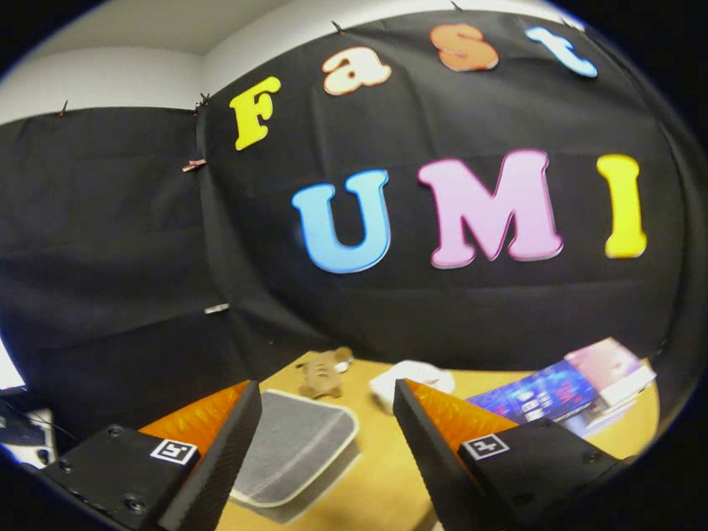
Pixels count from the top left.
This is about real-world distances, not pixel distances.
The direct distance between pixel x=425, y=278 and pixel x=374, y=439 works out to 49.6 cm.
Seen from the camera, of pixel x=425, y=278 and pixel x=290, y=304 the further one is pixel x=290, y=304.
Pixel x=290, y=304 and pixel x=245, y=117 are 93.3 cm apart.
Pixel x=245, y=117 has a depth from the camera of 94.5 cm.
